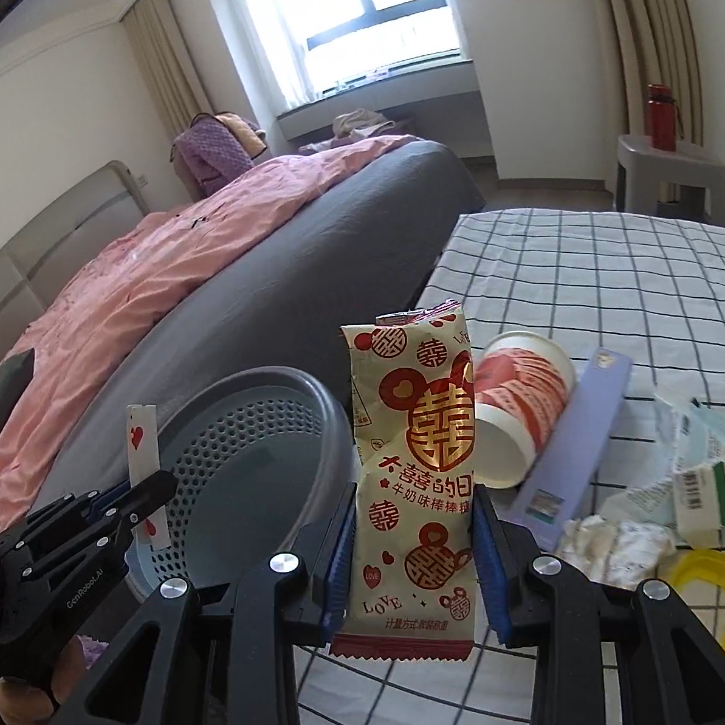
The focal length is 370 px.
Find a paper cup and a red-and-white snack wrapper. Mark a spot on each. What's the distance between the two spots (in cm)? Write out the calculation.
Paper cup: at (524, 375), depth ≈ 20.4 cm
Red-and-white snack wrapper: at (413, 573), depth ≈ 9.6 cm
Gap across the image ≈ 8.8 cm
Depth gap = 20.4 - 9.6 = 10.8 cm
Total distance = √(gap across the image² + depth gap²) = √(8.8² + 10.8²) = 13.9 cm
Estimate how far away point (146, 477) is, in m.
0.17
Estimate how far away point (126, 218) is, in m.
1.58
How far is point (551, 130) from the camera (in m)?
1.38
